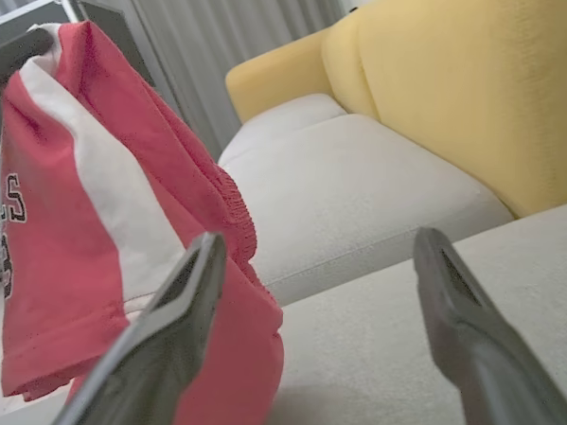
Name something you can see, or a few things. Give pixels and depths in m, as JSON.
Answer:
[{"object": "yellow backrest", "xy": [559, 39], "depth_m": 0.505}]

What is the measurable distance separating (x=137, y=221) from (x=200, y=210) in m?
0.045

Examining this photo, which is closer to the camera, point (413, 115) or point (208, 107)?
point (413, 115)

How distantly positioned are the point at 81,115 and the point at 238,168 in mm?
1120

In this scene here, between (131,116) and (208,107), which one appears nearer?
(131,116)

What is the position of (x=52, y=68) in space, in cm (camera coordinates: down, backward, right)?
(-6.8, -22.6, -10.9)

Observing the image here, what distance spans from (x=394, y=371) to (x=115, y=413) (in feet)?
0.912

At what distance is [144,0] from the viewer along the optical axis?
3371 mm

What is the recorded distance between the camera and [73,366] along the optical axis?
195mm

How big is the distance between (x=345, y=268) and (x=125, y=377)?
0.571 metres

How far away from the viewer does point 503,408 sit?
0.063 m

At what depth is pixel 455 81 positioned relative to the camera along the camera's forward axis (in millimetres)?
715

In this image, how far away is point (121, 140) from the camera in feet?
0.745

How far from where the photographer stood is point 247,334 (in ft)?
0.856

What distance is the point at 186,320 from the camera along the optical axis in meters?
0.084

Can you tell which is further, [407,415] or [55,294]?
[407,415]

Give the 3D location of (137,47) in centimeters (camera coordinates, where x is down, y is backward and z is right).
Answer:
(-114.5, -330.8, -101.0)

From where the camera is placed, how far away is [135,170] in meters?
0.206
